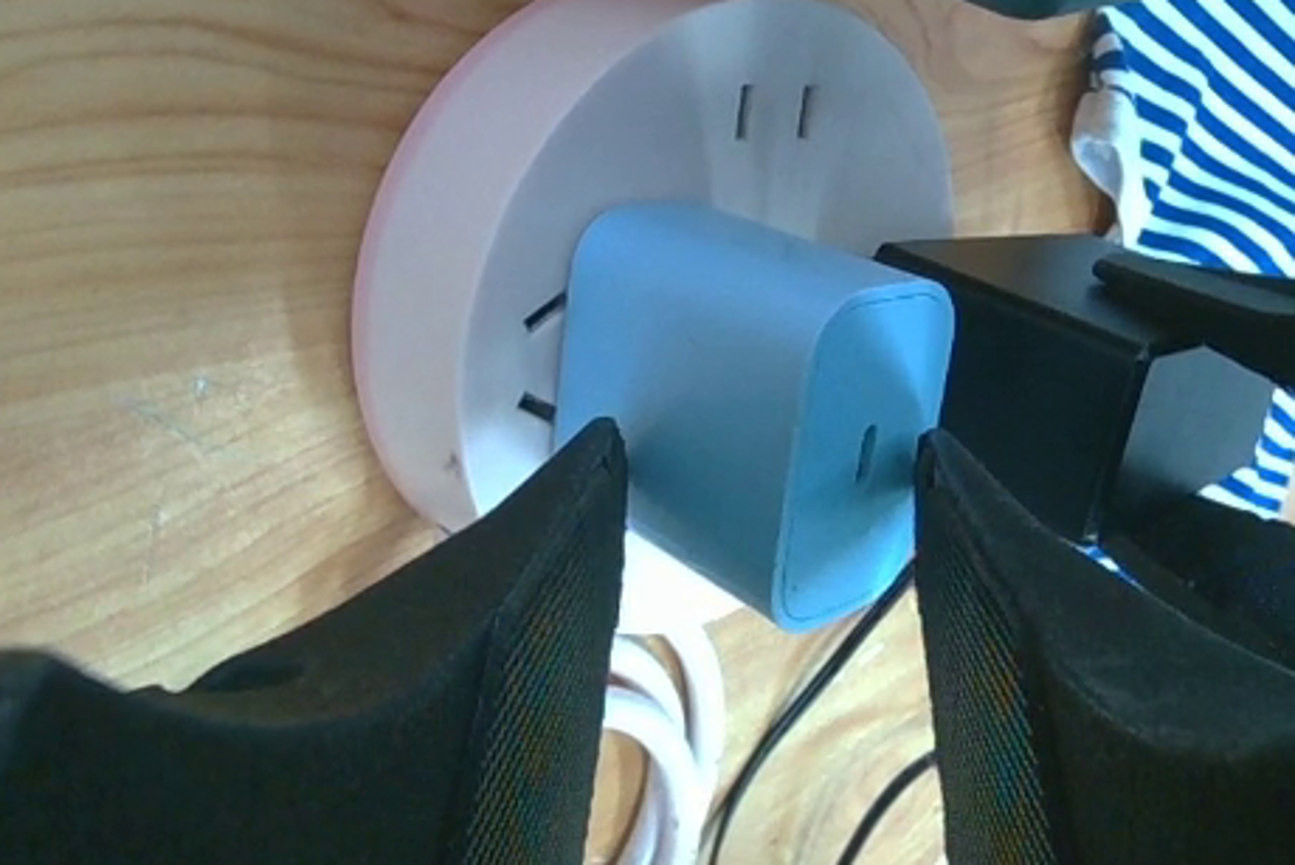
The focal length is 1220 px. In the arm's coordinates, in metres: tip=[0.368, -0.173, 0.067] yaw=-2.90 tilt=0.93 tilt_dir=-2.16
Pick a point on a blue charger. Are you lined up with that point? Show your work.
Blue charger: at (753, 345)
Where the gripper would land, going straight down: (764, 431)
Offset right in the picture: about -0.007 m
Offset up in the picture: about 0.014 m
Picture right, in the arm's axes = (cos(yaw), sin(yaw)) = (cos(-2.90), sin(-2.90)) = (-0.971, -0.239)
Picture up, in the arm's axes = (-sin(yaw), cos(yaw)) = (0.239, -0.971)
Move = offset right * picture right + offset up * picture up = -0.007 * (-0.971, -0.239) + 0.014 * (0.239, -0.971) = (0.010, -0.012) m
New position = tip + move = (0.368, -0.173) + (0.010, -0.012) = (0.378, -0.185) m
Distance to move = sqrt(0.010^2 + (-0.012)^2) = 0.016 m
Lined up (within 0.02 m)? 0.016 < 0.02, so yes
